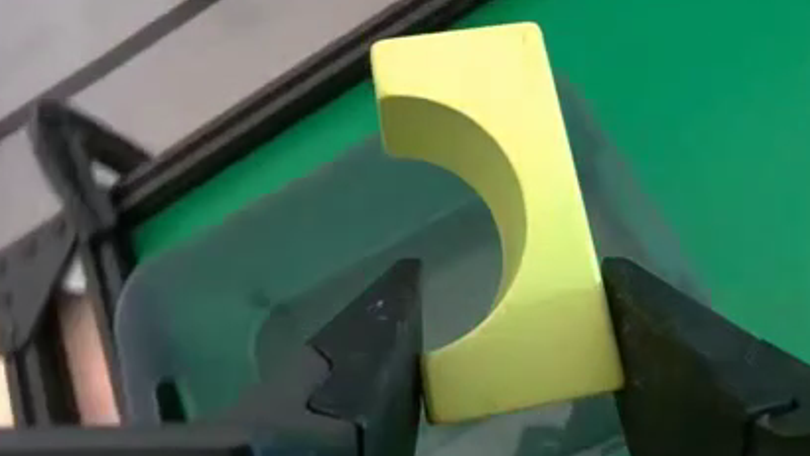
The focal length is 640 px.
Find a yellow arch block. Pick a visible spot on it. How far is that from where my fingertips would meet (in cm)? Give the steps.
Where the fingertips would meet: at (523, 287), depth ≈ 11.0 cm
Yellow arch block: at (466, 87), depth ≈ 10.4 cm
Forward = object depth - fingertip depth = 10.4 - 11.0 = -0.6 cm
Right of the fingertips ≈ -1.0 cm
Down from the fingertips ≈ -3.3 cm
Total distance = √(forward² + right² + down²) = √((-0.6)² + (-1.0)² + (-3.3)²) = 3.5 cm
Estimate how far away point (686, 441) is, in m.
0.075
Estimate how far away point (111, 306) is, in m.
0.335
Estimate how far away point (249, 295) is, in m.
0.305
